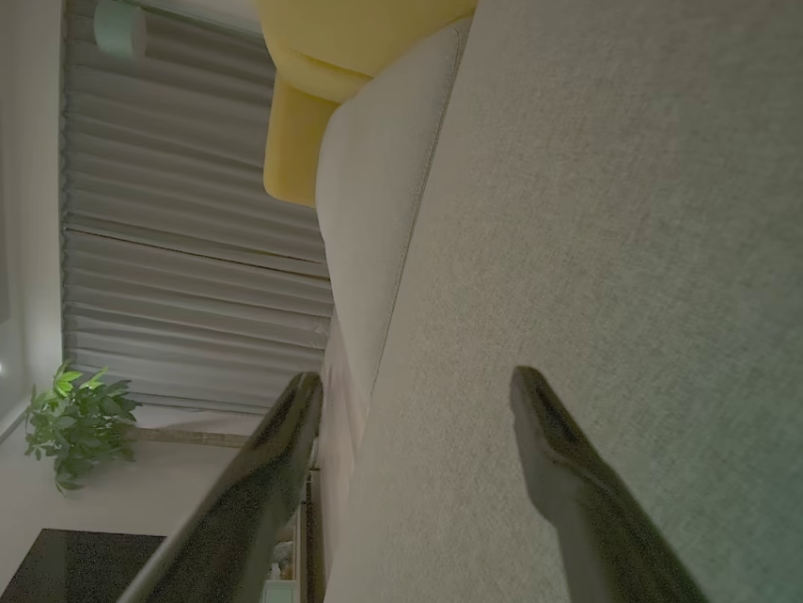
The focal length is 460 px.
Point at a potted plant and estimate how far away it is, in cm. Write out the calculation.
Position in the image: (81, 420)
Edge pixels: (75, 489), (83, 374)
Size in the image = √((83 − 75)² + (489 − 374)²) = 115 px
Physical size ≈ 79.1 cm
Distance = focal length × physical size / size in the image = 460 × 79.1 / 115 = 316.4 cm
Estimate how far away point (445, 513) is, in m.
0.24
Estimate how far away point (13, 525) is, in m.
2.66
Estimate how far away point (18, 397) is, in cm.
360.9
